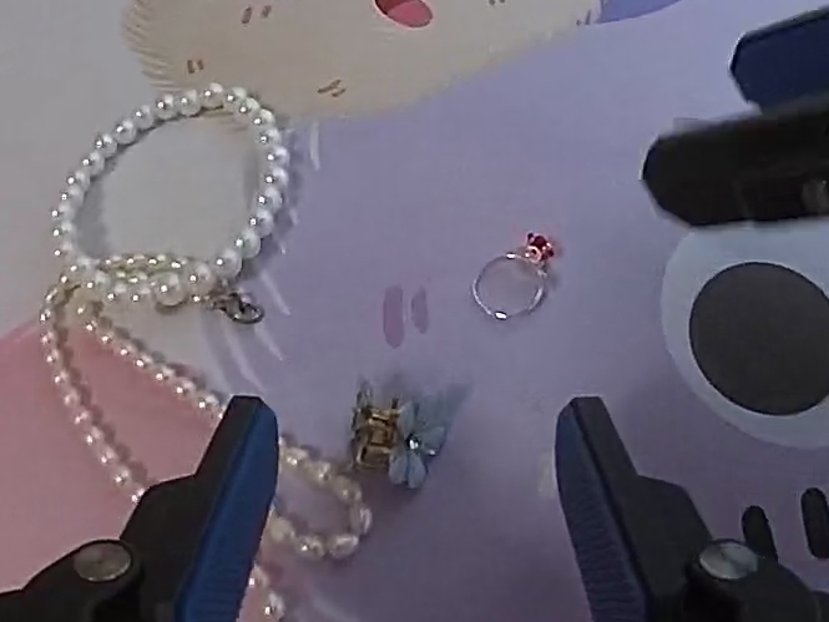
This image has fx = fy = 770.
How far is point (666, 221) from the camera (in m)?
0.189
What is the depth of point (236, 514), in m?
0.093
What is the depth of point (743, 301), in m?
0.174
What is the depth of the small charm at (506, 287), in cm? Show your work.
Real size ≈ 2.3 cm
Endpoints: (480, 306), (555, 255)
Apparent size = √((555 − 480)² + (306 − 255)²) = 91 px
Depth = focal length × real size ÷ apparent size = 770 × 2.3 ÷ 91 = 19.5 cm
